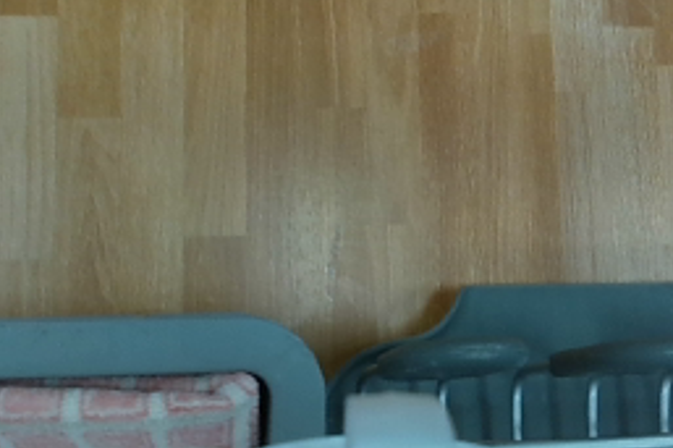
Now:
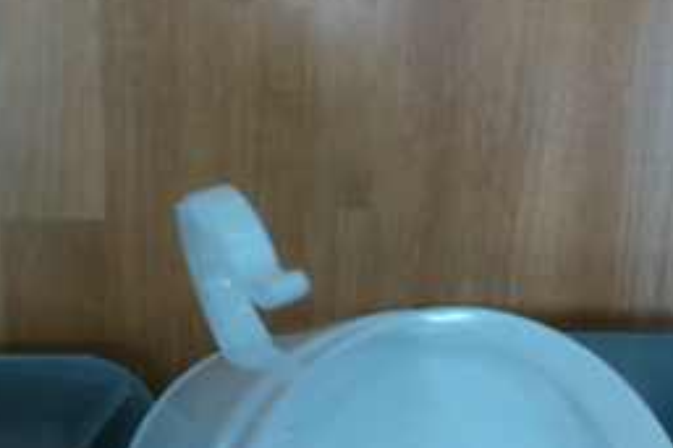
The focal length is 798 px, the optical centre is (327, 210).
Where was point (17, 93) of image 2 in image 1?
[197, 161]
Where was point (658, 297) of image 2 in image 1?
[594, 275]
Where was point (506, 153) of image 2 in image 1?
[486, 187]
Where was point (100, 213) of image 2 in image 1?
[245, 231]
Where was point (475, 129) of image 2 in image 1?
[466, 174]
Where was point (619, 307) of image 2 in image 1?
[570, 283]
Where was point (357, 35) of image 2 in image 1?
[391, 121]
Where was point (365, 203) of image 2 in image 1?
[403, 220]
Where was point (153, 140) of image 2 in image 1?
[275, 186]
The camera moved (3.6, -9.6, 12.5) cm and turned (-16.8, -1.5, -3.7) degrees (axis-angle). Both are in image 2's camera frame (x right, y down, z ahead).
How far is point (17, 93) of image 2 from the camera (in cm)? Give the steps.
In image 1: (197, 161)
Lens distortion: small
With the camera's turn undone = (197, 161) rotated by (16.8, 1.5, 3.7) degrees = (222, -93)
Shift in x = 222 - 17 = 205 px
Pixels from centre = 222 - 327 = -105 px
Depth = (focal length · move right - pixels from centre · move ahead) / shift = (798 · 3.6 - (-105) · 12.5) / 205 = (2872.8 - (-1312.5)) / 205 = 4185.3 / 205 = 20.4 cm
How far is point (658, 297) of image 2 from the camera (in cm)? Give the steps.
In image 1: (594, 275)
Lens distortion: small
With the camera's turn undone = (594, 275) rotated by (16.8, 1.5, 3.7) degrees = (625, 56)
Shift in y = 56 - 297 = -241 px
Pixels from centre = 56 - 210 = -154 px
Depth = (focal length · move down - pixels from centre · move ahead) / shift = (798 · (-9.6) - (-154) · 12.5) / (-241) = (-7660.8 - (-1925)) / (-241) = -5735.8 / (-241) = 23.8 cm
